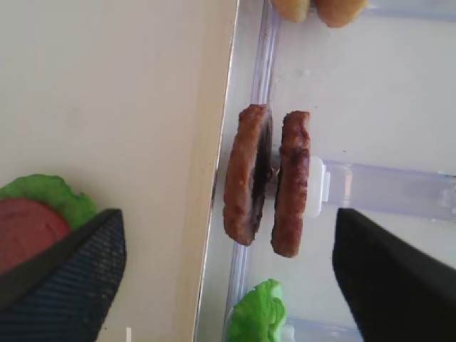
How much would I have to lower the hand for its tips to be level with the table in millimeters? 155
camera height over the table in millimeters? 276
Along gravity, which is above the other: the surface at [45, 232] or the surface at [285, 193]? surface at [285, 193]
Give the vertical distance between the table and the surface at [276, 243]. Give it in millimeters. 81
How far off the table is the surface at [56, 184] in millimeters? 21
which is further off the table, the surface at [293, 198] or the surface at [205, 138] surface at [293, 198]
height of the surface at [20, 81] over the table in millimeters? 0
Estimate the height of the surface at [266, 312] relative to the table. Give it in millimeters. 22
